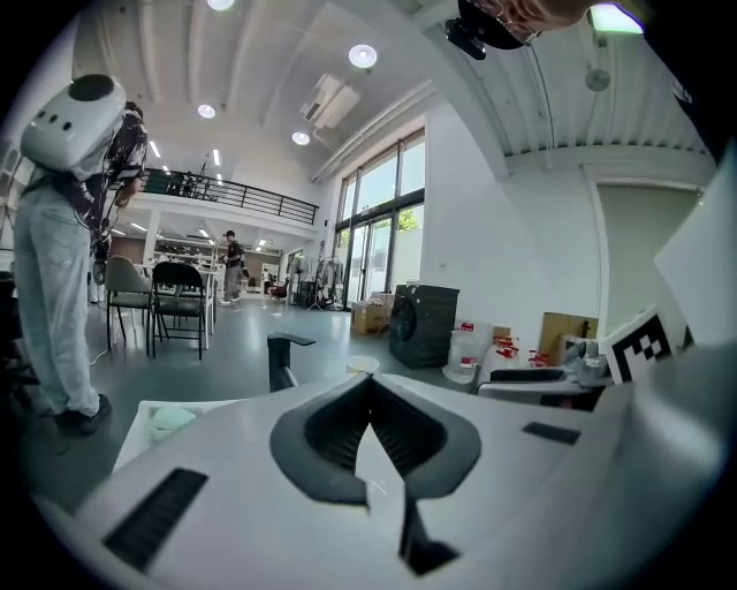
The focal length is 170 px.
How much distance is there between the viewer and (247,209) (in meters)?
4.286

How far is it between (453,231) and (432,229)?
34.5 centimetres

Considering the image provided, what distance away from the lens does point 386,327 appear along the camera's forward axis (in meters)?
2.785

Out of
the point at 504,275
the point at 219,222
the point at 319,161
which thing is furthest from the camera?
the point at 319,161

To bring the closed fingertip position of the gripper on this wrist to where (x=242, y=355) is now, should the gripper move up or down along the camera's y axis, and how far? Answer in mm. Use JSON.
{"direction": "down", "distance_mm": 543}

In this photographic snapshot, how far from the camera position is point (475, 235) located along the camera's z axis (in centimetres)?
198.9

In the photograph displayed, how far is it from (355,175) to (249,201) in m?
3.400

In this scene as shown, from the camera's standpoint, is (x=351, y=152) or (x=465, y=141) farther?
(x=351, y=152)

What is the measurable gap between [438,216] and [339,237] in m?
3.454

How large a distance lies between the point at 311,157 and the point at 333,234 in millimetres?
3104

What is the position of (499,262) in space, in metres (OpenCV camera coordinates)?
(1.553, -0.354, 1.756)

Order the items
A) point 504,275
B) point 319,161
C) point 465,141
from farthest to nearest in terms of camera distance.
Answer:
1. point 319,161
2. point 465,141
3. point 504,275

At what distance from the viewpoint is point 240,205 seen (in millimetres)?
4316

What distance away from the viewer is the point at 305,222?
5.502 m

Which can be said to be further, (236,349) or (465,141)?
(465,141)

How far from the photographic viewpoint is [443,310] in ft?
5.394

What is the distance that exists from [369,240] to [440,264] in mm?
2184

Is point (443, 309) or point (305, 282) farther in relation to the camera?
point (305, 282)

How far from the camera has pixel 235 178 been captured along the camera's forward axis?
4.021 m

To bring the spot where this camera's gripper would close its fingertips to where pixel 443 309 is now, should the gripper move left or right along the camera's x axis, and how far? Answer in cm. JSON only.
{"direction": "right", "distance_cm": 75.1}

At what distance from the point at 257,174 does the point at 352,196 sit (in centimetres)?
322.6

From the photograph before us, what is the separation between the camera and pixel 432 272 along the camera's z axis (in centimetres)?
246.8

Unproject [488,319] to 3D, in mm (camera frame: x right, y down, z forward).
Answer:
(1437, 329, 1810)

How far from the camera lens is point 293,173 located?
5.083 m

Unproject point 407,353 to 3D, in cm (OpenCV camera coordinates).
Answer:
(40.6, 63.0, 171.1)

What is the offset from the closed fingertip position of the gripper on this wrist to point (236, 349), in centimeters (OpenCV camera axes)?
(-131.3, 52.3, 134.2)

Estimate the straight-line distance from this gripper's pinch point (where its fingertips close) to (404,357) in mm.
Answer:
1789
